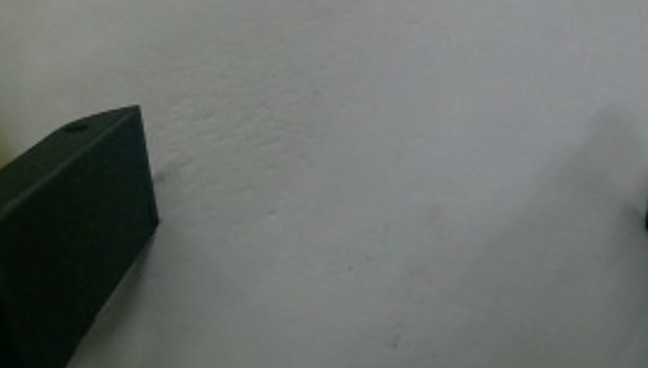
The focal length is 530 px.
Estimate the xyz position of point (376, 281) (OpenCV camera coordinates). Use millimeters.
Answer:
(10, 17, 96)

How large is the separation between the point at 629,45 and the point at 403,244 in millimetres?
70

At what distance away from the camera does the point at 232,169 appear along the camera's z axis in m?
0.10

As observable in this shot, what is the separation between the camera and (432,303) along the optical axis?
0.310 ft

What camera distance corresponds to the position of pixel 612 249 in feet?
0.32

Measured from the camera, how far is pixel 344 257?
98 mm

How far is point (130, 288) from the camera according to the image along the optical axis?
98 millimetres

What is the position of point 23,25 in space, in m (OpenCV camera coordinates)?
(-0.065, -0.035, 0.118)

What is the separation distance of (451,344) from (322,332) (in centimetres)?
2.2

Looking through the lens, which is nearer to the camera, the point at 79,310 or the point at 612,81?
the point at 79,310

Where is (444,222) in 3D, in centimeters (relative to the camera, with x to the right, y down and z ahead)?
(2.3, 0.7, 9.9)

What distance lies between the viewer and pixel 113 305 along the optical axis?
0.10 meters

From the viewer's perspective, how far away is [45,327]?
0.07 meters

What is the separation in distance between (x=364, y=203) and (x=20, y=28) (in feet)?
0.28

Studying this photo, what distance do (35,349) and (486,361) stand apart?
0.07 meters

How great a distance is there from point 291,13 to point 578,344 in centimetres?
8.8

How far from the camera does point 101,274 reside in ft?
0.26

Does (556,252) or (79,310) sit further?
(556,252)

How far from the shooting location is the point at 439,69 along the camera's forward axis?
0.11 meters

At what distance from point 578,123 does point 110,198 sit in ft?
0.29
